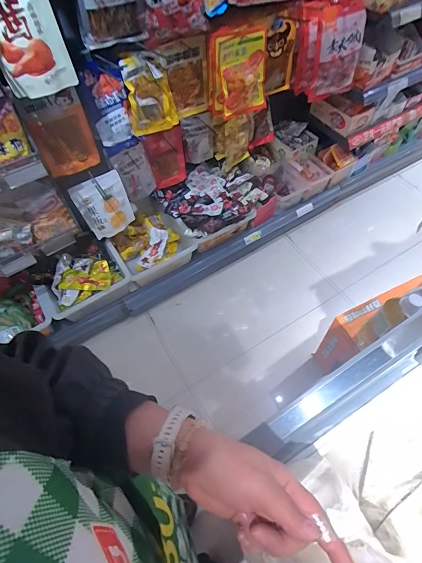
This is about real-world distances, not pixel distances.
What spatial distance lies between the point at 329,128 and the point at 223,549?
1634 millimetres

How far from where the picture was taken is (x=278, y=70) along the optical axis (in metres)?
1.20

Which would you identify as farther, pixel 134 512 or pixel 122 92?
pixel 122 92

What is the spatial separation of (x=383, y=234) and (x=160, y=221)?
1.21 metres

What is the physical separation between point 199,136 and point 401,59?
804 millimetres

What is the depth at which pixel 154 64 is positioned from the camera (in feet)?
3.27

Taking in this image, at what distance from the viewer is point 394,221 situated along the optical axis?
6.039 feet

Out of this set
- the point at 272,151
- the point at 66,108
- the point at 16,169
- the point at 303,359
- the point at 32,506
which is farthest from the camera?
the point at 272,151

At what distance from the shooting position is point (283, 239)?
1636mm

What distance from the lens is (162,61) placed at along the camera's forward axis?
39.34 inches

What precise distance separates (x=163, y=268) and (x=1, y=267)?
558 mm

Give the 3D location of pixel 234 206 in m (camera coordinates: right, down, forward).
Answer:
(0.096, -0.302, 1.380)

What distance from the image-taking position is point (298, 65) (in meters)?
1.20

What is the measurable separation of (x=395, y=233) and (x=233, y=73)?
50.70 inches

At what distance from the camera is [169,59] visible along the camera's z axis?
1004 mm

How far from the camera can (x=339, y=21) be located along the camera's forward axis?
1.05m

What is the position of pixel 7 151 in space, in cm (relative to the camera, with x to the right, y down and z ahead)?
(-52.6, -33.6, 88.1)

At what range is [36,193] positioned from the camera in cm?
110.8

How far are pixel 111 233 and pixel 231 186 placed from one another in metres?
0.54

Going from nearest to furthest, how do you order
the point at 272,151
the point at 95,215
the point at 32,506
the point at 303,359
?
the point at 32,506 < the point at 95,215 < the point at 303,359 < the point at 272,151

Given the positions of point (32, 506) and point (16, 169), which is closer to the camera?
point (32, 506)

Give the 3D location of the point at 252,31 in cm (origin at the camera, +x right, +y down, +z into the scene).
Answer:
(12.6, -75.9, 103.6)

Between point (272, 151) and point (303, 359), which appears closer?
point (303, 359)
